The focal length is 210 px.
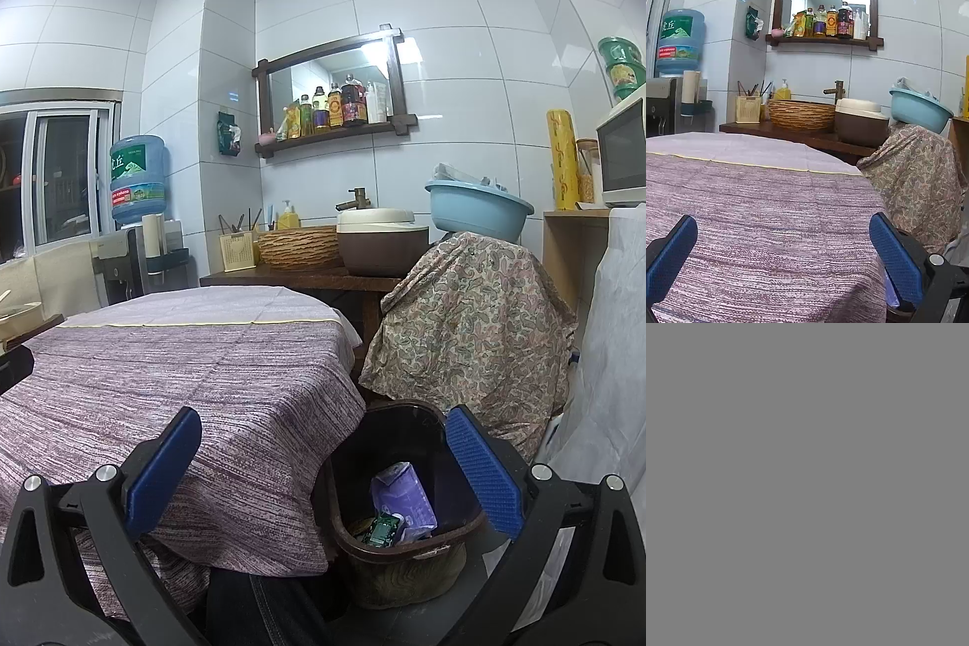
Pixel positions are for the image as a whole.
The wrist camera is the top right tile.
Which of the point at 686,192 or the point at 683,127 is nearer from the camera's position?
the point at 686,192

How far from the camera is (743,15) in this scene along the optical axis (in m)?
1.005

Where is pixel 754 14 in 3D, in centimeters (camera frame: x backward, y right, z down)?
(-106.4, -30.0, -90.7)

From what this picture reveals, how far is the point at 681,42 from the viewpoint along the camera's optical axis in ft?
2.810

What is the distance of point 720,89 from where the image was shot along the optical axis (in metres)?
1.078

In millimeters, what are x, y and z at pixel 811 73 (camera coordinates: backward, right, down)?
(-1309, 34, -567)

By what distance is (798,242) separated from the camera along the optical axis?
27.1 centimetres

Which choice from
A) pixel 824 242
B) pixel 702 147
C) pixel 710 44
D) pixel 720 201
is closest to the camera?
pixel 824 242

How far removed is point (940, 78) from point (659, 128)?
1668 mm

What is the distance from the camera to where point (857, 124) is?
84.7 cm

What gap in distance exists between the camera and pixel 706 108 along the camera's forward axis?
40.92 inches

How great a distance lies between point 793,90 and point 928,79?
89.6cm

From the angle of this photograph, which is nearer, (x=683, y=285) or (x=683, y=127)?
(x=683, y=285)

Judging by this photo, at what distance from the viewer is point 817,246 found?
0.268 m

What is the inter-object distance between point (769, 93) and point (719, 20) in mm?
609

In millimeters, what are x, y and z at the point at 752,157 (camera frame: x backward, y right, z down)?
(-572, -150, -9)

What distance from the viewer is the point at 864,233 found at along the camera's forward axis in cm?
30.7

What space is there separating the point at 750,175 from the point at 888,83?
42.63 inches

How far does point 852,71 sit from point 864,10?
17.29 inches

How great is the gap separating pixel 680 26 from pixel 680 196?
3.337 feet

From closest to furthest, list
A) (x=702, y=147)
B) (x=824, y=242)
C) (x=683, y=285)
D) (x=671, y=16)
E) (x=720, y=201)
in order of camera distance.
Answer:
1. (x=683, y=285)
2. (x=824, y=242)
3. (x=720, y=201)
4. (x=702, y=147)
5. (x=671, y=16)

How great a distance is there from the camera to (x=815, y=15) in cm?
113.6
